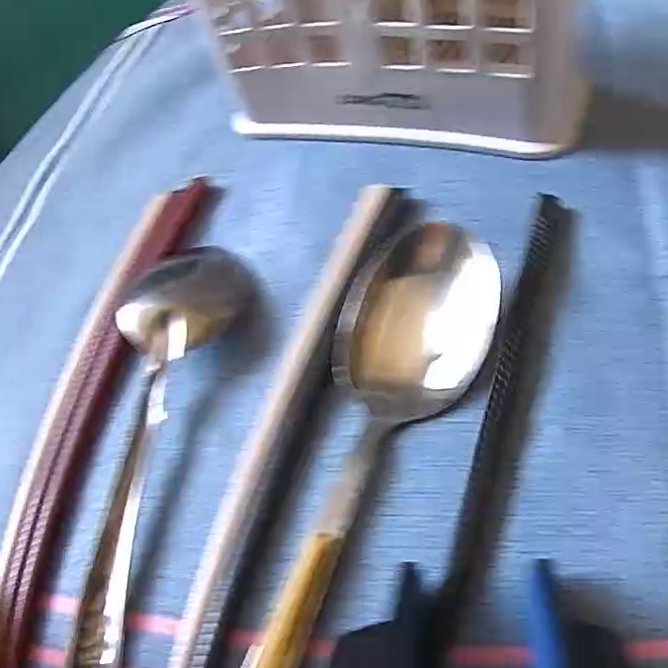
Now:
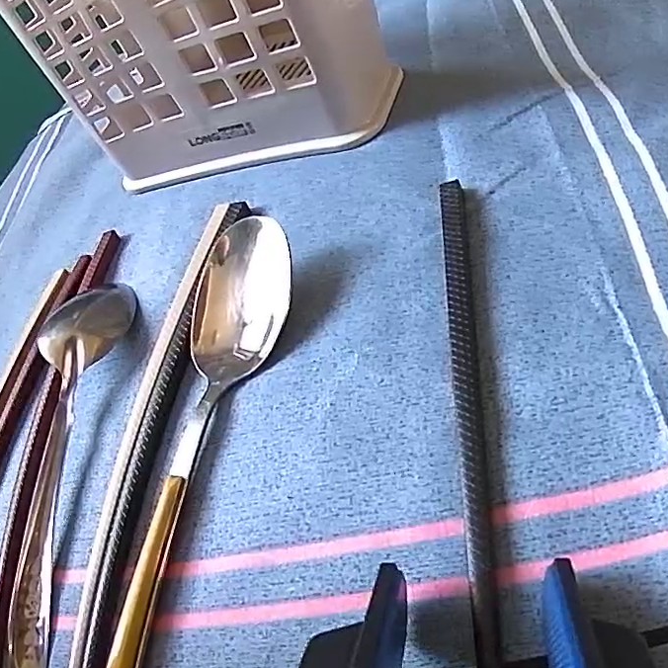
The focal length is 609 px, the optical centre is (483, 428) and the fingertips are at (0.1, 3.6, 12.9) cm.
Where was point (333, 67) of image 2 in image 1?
[551, 65]
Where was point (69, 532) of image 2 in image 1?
[150, 564]
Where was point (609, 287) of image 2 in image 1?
out of view
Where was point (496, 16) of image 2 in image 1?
out of view
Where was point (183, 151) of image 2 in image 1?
[328, 106]
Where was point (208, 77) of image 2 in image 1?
[396, 31]
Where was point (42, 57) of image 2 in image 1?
out of view
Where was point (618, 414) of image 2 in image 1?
out of view
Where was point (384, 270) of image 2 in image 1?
[585, 325]
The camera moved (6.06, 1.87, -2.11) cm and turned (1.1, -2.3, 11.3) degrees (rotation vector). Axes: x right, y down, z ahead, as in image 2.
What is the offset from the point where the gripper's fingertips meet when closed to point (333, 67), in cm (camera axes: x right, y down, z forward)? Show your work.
Match in image 1: (551, 65)
Lens distortion: too large to triangulate
Estimated depth: about 18.9 cm
Right of the camera: about -5.5 cm
Down from the camera: about -13.1 cm
Offset = (right, down, depth) - fingertips = (-5.5, -13.1, 18.9) - (0.1, 3.6, 12.9) = (-5.6, -16.7, 6.0) cm
Between the fingers? no
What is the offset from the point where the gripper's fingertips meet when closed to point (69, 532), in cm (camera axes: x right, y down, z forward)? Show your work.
Match in image 1: (150, 564)
Lens distortion: too large to triangulate
Estimated depth: about 15.6 cm
Right of the camera: about -12.9 cm
Down from the camera: about 3.3 cm
Offset = (right, down, depth) - fingertips = (-12.9, 3.3, 15.6) - (0.1, 3.6, 12.9) = (-13.0, -0.3, 2.7) cm
Between the fingers? no
